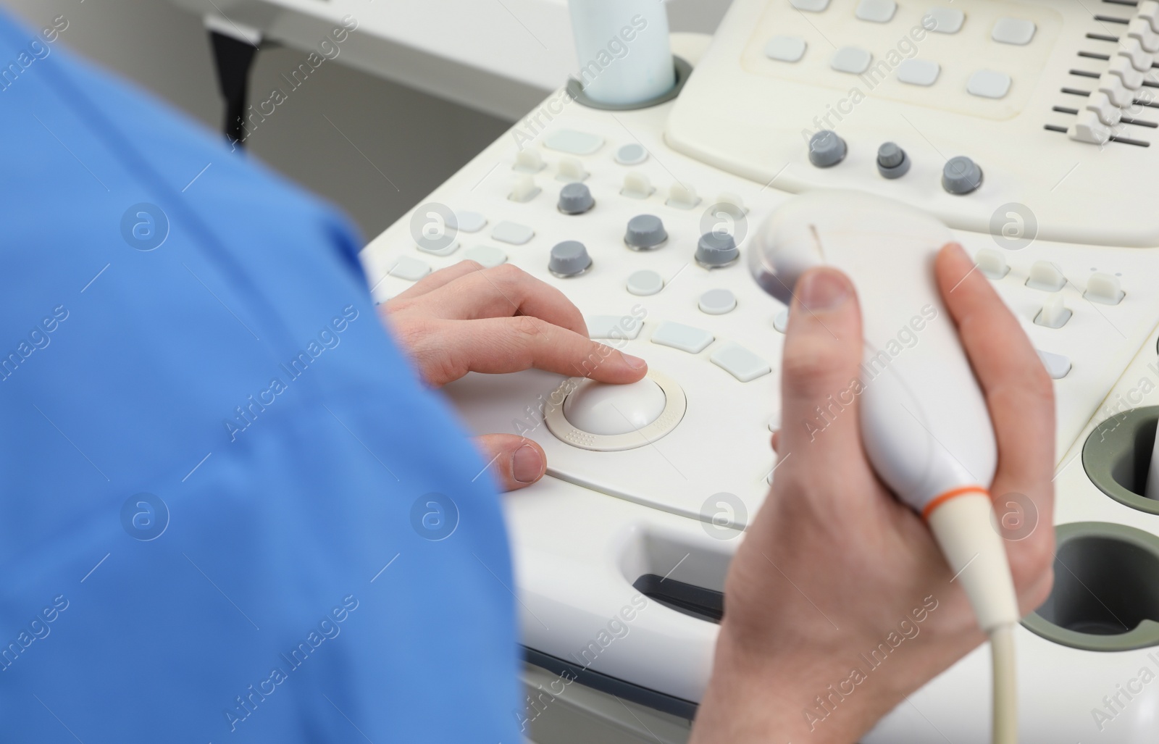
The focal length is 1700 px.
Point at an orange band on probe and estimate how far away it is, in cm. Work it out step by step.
Location: (950, 496)
Edge pixels: (921, 510), (981, 487)
Apparent size = √((981 - 921)² + (510 - 487)²) = 64 px
Real size ≈ 1.8 cm
Depth = focal length · real size / apparent size = 1700 · 1.8 / 64 = 47.8 cm
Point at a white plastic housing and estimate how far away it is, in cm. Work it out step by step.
Location: (897, 335)
Edge pixels: (821, 191), (962, 486)
Apparent size = √((962 - 821)² + (486 - 191)²) = 327 px
Real size ≈ 9.9 cm
Depth = focal length · real size / apparent size = 1700 · 9.9 / 327 = 51.5 cm
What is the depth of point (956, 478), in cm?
49.1
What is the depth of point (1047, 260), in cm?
72.5
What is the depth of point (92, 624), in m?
0.350
